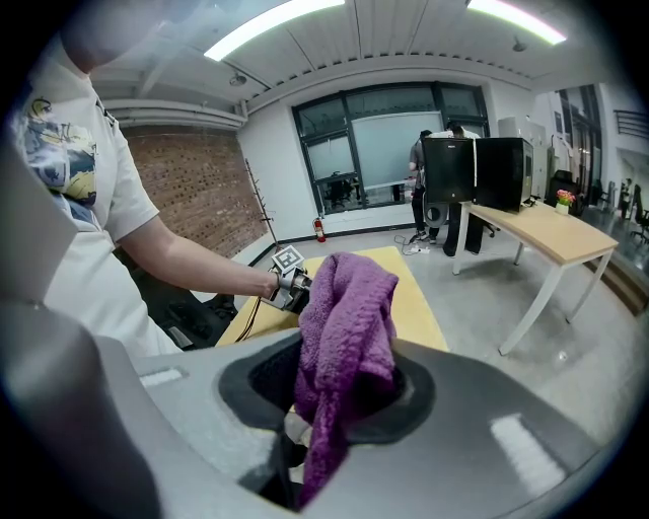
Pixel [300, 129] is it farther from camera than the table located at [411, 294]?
Yes
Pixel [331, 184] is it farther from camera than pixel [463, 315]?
Yes
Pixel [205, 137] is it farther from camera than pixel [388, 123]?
No
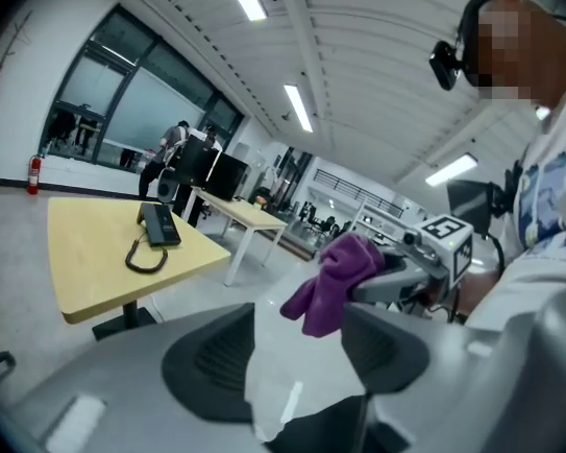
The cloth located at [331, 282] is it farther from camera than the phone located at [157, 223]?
No
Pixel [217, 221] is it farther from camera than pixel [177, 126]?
Yes
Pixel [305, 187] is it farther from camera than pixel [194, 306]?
Yes
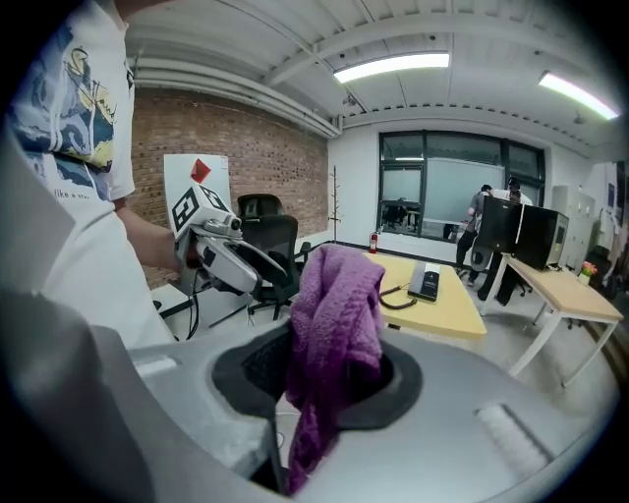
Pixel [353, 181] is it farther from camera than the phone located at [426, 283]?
Yes
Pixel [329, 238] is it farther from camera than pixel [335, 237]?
Yes
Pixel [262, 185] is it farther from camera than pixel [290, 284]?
Yes
